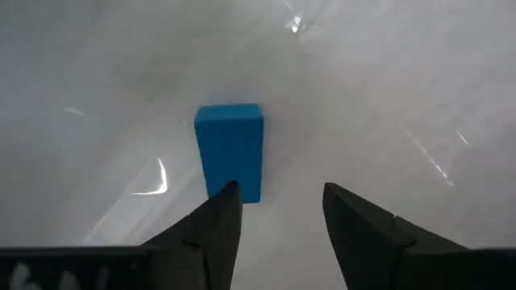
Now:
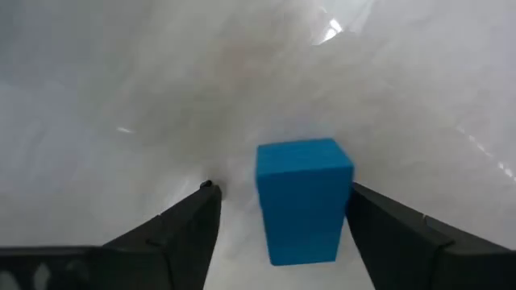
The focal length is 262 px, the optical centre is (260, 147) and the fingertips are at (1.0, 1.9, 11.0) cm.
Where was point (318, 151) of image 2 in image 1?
[243, 109]
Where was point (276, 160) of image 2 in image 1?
[212, 113]
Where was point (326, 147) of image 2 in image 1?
[250, 108]
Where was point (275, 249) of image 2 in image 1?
[210, 180]
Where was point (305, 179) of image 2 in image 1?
[233, 129]
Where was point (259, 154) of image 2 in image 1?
[198, 111]
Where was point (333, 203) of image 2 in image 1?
[252, 144]
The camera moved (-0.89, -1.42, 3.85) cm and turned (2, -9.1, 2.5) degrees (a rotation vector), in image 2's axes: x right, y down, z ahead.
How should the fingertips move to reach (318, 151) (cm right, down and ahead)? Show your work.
In image 1: (243, 109)
Lens distortion: small
Corrected for the turn = (243, 109) rotated by (-2, 9.1, -2.5) degrees = (283, 118)
Disparity in x = 283 - 318 = -35 px
Pixels from centre = 283 - 260 = 23 px
Depth = (focal length * move right - pixels from centre * move ahead) / disparity = (262 * (-0.89) - 23 * 3.85) / (-35) = (-233.18 - 88.55) / (-35) = -321.73 / (-35) = 9.2 cm
Right of the camera = (x - centre x) * depth / focal length = (318 - 260) * 9.2 / 262 = 2.0 cm
Down from the camera = (y - centre y) * depth / focal length = (151 - 147) * 9.2 / 262 = 0.1 cm
Offset = (right, down, depth) - fingertips = (2.0, 0.1, 9.2) - (1.0, 1.9, 11.0) = (1.0, -1.8, -1.8) cm
Would the fingertips close on that exact spot? no
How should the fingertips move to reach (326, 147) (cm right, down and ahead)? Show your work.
In image 1: (250, 108)
Lens distortion: small
Corrected for the turn = (250, 108) rotated by (-2, 9.1, -2.5) degrees = (290, 117)
Disparity in x = 290 - 326 = -36 px
Pixels from centre = 290 - 260 = 30 px
Depth = (focal length * move right - pixels from centre * move ahead) / disparity = (262 * (-0.89) - 30 * 3.85) / (-36) = (-233.18 - 115.5) / (-36) = -348.68 / (-36) = 9.7 cm
Right of the camera = (x - centre x) * depth / focal length = (326 - 260) * 9.7 / 262 = 2.4 cm
Down from the camera = (y - centre y) * depth / focal length = (147 - 147) * 9.7 / 262 = 0.0 cm
Offset = (right, down, depth) - fingertips = (2.4, 0.0, 9.7) - (1.0, 1.9, 11.0) = (1.4, -1.9, -1.3) cm
Would the fingertips close on that exact spot? no
